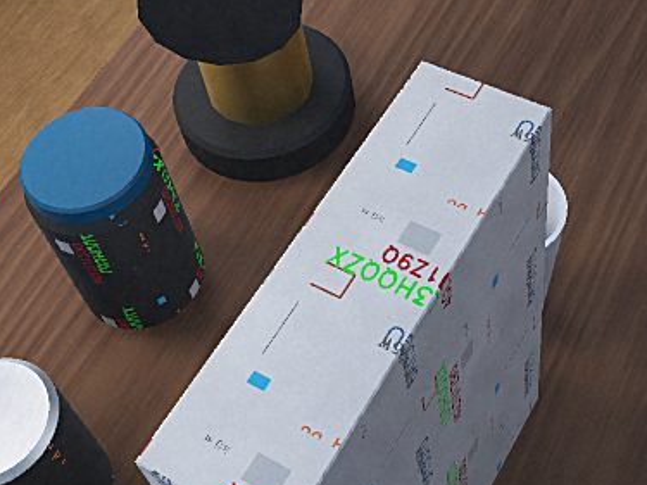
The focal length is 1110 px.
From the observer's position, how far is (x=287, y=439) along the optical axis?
38.5 cm

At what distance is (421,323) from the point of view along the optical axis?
1.332 ft

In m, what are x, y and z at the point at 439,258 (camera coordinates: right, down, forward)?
(0.043, 0.006, 0.416)

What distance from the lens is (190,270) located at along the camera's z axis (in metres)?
0.728

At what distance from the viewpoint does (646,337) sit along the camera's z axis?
27.22 inches

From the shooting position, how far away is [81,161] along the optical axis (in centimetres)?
64.7

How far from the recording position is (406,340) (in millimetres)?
399

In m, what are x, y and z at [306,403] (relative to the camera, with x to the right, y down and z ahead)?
(-0.006, 0.056, 0.392)

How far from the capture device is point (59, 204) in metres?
0.632

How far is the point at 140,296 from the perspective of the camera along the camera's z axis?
2.313 ft

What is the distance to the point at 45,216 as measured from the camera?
2.114 feet
